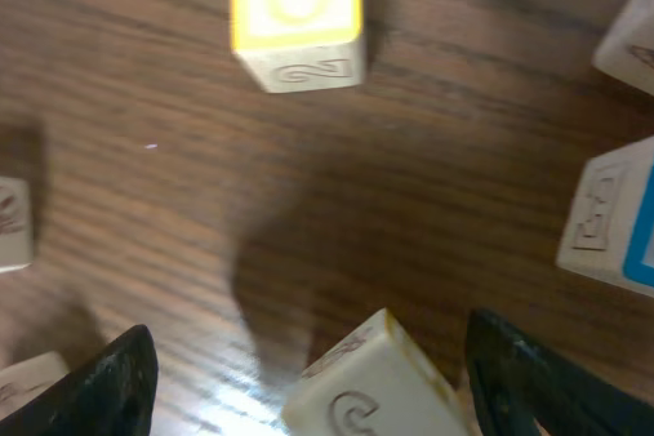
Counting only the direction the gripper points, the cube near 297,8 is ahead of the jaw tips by 3.5 centimeters.
